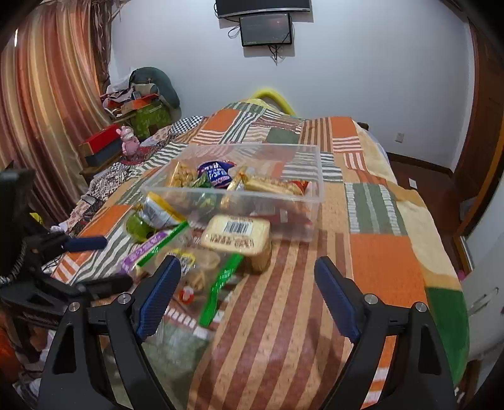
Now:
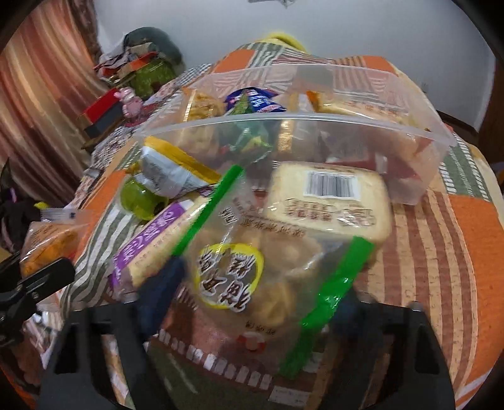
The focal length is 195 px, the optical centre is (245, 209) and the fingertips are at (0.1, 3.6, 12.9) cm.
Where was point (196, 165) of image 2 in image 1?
[173, 212]
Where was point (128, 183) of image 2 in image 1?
[132, 216]
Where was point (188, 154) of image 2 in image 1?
[170, 205]
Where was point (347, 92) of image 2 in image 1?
[287, 163]
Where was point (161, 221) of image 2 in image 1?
[153, 240]
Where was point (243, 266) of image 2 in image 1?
[184, 259]
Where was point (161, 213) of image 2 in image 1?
[153, 236]
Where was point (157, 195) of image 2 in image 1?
[150, 226]
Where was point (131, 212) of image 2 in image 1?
[131, 235]
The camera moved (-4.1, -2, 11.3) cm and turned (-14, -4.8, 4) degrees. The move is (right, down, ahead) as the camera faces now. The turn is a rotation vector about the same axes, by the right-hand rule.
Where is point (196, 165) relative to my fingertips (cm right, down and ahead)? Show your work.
Match in image 1: (173, 212)
Lens distortion: small
With the camera's turn undone = (173, 212) rotated by (14, 4.8, -4) degrees = (188, 169)
Disparity in x = 188 - 196 = -8 px, too small to triangulate
Estimated depth: about 13.8 cm
Right of the camera: about -3.7 cm
Down from the camera: about -3.2 cm
Offset = (right, down, depth) - fingertips = (-3.7, -3.2, 13.8) - (0.1, 3.6, 12.9) = (-3.8, -6.8, 0.9) cm
Would the fingertips close on that exact spot? no
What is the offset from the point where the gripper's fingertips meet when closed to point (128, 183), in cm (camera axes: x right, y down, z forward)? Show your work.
Match in image 1: (132, 216)
Lens distortion: too large to triangulate
Estimated depth: about 16.0 cm
Right of the camera: about -11.1 cm
Down from the camera: about -2.5 cm
Offset = (right, down, depth) - fingertips = (-11.1, -2.5, 16.0) - (0.1, 3.6, 12.9) = (-11.2, -6.1, 3.1) cm
Would the fingertips close on that exact spot? no
